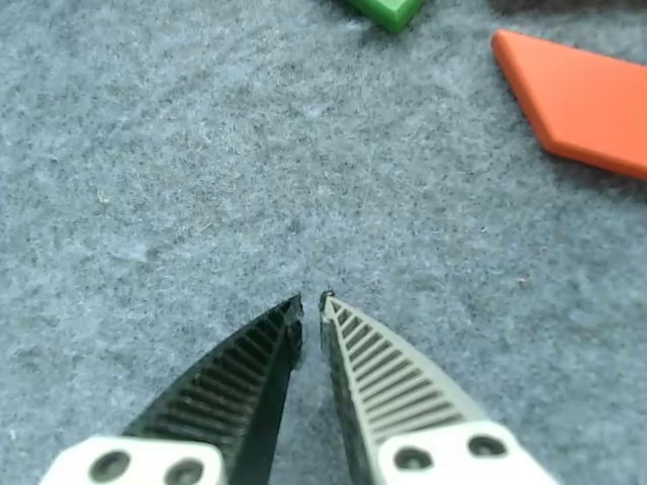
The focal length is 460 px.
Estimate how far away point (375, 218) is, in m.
0.130
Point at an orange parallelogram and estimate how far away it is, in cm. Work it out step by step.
Pixel: (582, 100)
Edges: (557, 154), (584, 51)
Size in pixels = sqrt((584 - 557)^2 + (154 - 51)^2) = 106 px
Physical size ≈ 2.6 cm
Depth = focal length * physical size / size in pixels = 460 * 2.6 / 106 = 11.3 cm
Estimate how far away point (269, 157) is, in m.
0.136
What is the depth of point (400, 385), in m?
0.091
